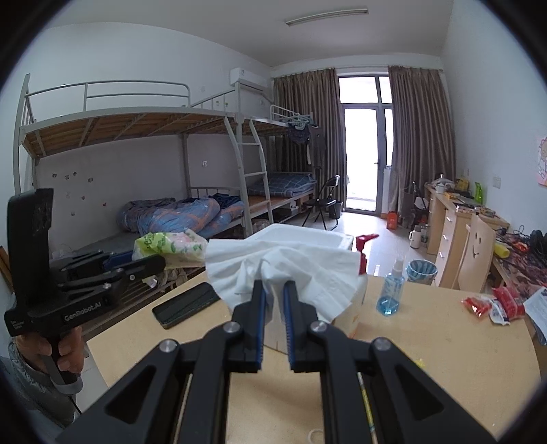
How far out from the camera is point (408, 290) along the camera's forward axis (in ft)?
1.403

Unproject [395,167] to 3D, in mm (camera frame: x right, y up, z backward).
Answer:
(2002, 1088, -2933)

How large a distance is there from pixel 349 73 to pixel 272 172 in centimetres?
246.8

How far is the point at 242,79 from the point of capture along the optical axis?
107.00 inches

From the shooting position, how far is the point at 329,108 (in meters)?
3.173

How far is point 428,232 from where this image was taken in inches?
82.92

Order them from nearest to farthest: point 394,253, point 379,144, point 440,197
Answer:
point 440,197, point 394,253, point 379,144

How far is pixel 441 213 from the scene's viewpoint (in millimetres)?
1770

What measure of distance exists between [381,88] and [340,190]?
2.110 metres

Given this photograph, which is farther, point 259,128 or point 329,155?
point 329,155

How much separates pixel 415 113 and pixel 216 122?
3.022m

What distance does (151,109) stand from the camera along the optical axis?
42.25 inches

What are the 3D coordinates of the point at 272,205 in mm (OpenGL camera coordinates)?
(-13, 347, -2644)

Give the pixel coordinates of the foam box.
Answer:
(307, 236)

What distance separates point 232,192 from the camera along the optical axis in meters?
2.305

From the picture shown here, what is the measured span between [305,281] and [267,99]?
4.359m

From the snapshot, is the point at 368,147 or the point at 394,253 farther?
the point at 368,147

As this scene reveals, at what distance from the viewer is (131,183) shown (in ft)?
6.199
